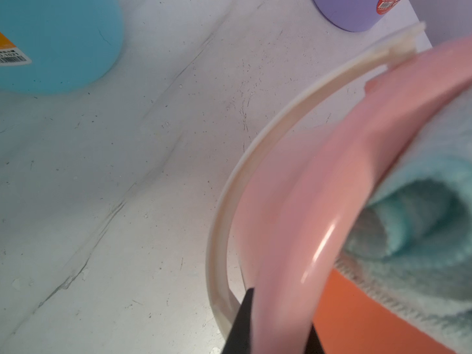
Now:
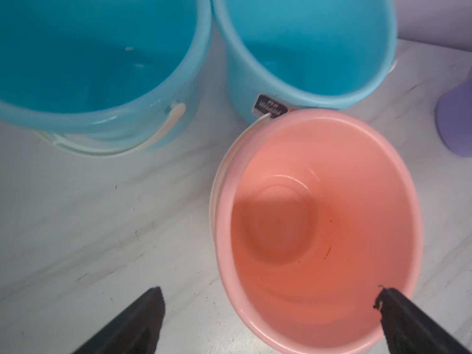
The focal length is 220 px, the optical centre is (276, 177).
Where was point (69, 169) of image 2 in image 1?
out of view
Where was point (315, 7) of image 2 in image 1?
out of view
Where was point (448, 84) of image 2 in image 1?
out of view
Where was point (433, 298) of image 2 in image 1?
hidden
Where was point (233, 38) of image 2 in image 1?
out of view
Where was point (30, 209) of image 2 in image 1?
out of view
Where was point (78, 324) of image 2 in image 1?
out of view
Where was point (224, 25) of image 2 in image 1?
out of view
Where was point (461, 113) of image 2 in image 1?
out of view
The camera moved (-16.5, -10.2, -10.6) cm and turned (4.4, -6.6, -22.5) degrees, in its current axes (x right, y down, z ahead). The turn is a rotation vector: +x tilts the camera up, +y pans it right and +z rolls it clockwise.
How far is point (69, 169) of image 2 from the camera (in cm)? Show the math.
Match in image 1: out of view, so can't triangulate
Estimated depth ≈ 31.1 cm
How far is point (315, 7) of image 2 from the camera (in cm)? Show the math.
Match in image 1: out of view, so can't triangulate
Estimated depth ≈ 30.9 cm
